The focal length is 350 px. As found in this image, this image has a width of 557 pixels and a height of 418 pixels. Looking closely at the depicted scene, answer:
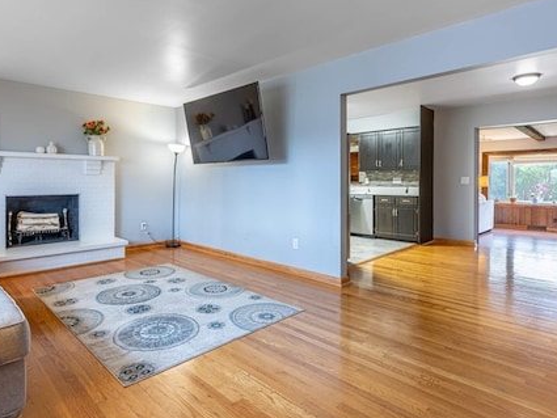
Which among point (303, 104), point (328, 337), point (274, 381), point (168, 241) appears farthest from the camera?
point (168, 241)

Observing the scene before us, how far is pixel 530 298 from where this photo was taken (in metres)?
3.47

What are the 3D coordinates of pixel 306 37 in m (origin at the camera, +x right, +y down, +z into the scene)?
(0.23, -1.50, 2.93)

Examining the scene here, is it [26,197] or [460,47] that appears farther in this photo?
[26,197]

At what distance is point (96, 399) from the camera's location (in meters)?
1.80

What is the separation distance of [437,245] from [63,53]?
5.95 metres

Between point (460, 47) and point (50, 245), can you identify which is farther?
point (50, 245)

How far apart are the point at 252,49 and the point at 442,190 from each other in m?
4.66

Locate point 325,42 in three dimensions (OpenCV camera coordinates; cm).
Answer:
(42, -151, 306)

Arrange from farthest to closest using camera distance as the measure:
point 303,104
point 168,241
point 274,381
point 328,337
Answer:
point 168,241 → point 303,104 → point 328,337 → point 274,381

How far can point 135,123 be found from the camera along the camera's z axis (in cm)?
516

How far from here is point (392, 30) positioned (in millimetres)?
2844

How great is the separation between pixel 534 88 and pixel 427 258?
108 inches

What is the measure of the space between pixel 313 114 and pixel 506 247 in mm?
4422

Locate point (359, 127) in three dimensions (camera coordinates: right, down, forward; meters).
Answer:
(1.57, -1.63, 6.85)

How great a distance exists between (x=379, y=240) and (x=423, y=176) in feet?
4.49

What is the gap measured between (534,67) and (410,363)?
11.5 feet

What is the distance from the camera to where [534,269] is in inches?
181

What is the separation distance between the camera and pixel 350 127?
701 cm

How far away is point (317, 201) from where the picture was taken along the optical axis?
12.7 ft

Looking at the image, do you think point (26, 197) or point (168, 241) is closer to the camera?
point (26, 197)

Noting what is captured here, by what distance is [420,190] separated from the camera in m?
6.08

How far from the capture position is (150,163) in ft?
17.8
